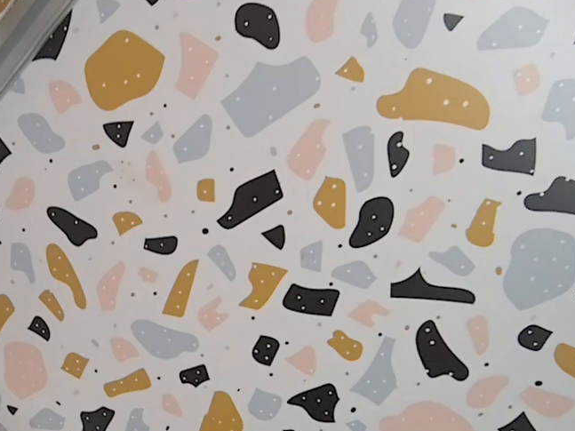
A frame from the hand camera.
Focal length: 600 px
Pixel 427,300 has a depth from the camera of 56.6 cm.
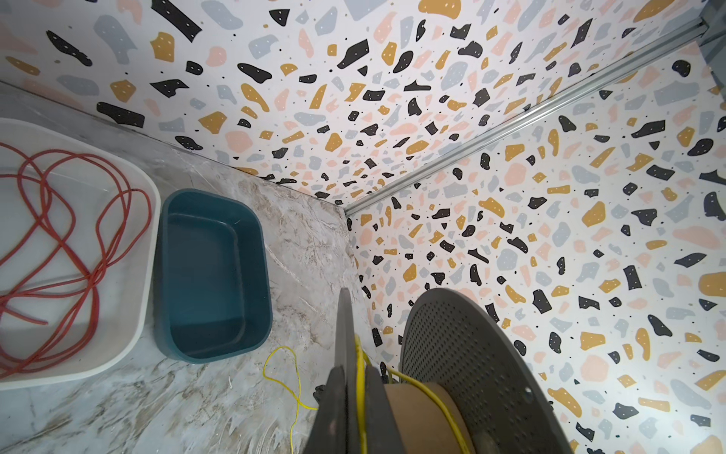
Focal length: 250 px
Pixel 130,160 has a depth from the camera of 39.8 cm.
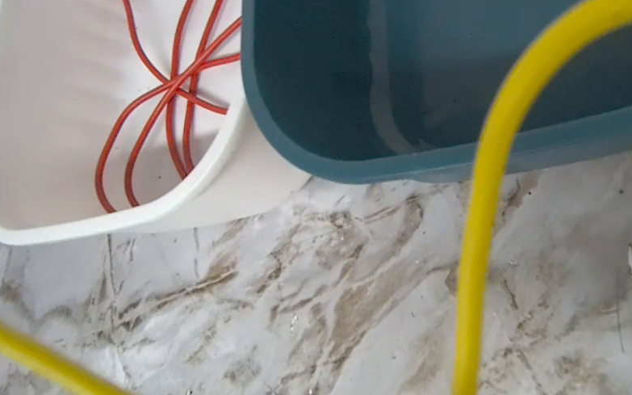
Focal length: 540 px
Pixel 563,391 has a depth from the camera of 17.3 cm.
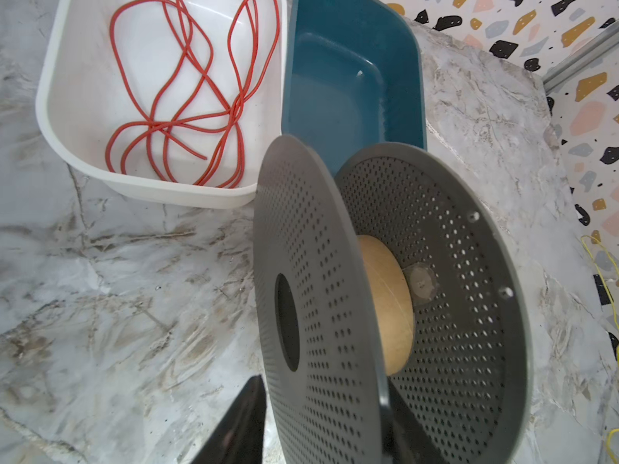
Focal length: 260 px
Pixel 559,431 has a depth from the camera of 33.7 cm.
